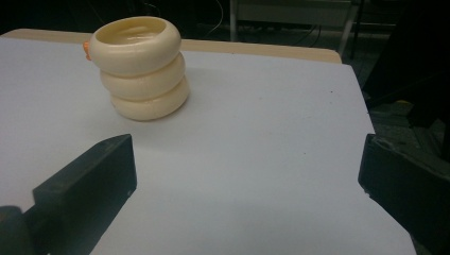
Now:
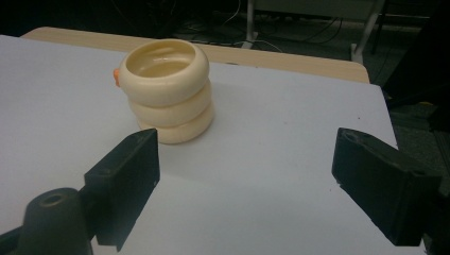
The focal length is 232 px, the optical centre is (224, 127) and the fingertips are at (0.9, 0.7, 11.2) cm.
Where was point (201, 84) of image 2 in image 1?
[172, 55]
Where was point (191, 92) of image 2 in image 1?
[163, 62]
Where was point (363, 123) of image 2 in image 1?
[336, 96]
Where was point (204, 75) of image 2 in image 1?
[175, 47]
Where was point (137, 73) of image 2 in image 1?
[107, 42]
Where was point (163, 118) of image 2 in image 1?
[135, 90]
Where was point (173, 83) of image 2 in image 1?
[143, 50]
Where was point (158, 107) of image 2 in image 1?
[130, 77]
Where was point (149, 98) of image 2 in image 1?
[118, 65]
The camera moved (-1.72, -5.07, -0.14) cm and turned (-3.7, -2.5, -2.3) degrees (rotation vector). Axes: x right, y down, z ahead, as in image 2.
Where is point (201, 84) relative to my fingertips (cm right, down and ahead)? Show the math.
Same point in image 1: (172, 55)
Lens distortion: small
Corrected for the turn = (172, 55) rotated by (3.7, 2.5, 2.3) degrees = (185, 37)
Shift in y = 37 - 84 = -47 px
Pixels from centre = 37 - 127 = -90 px
Depth = (focal length * move down - pixels from centre * move ahead) / shift = (232 * (-5.07) - (-90) * (-0.14)) / (-47) = (-1176.24 - 12.6) / (-47) = -1188.84 / (-47) = 25.3 cm
Right of the camera = (x - centre x) * depth / focal length = (201 - 224) * 25.3 / 232 = -2.5 cm
Down from the camera = (y - centre y) * depth / focal length = (84 - 127) * 25.3 / 232 = -4.7 cm
Offset = (right, down, depth) - fingertips = (-2.5, -4.7, 25.3) - (0.9, 0.7, 11.2) = (-3.4, -5.4, 14.1) cm
If I closed now, would that point be between the fingertips? no
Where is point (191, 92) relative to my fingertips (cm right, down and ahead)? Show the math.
Same point in image 1: (163, 62)
Lens distortion: small
Corrected for the turn = (163, 62) rotated by (3.7, 2.5, 2.3) degrees = (176, 44)
Shift in y = 44 - 92 = -48 px
Pixels from centre = 44 - 127 = -83 px
Depth = (focal length * move down - pixels from centre * move ahead) / shift = (232 * (-5.07) - (-83) * (-0.14)) / (-48) = (-1176.24 - 11.62) / (-48) = -1187.86 / (-48) = 24.7 cm
Right of the camera = (x - centre x) * depth / focal length = (191 - 224) * 24.7 / 232 = -3.5 cm
Down from the camera = (y - centre y) * depth / focal length = (92 - 127) * 24.7 / 232 = -3.7 cm
Offset = (right, down, depth) - fingertips = (-3.5, -3.7, 24.7) - (0.9, 0.7, 11.2) = (-4.4, -4.4, 13.5) cm
If I closed now, would that point be between the fingertips? no
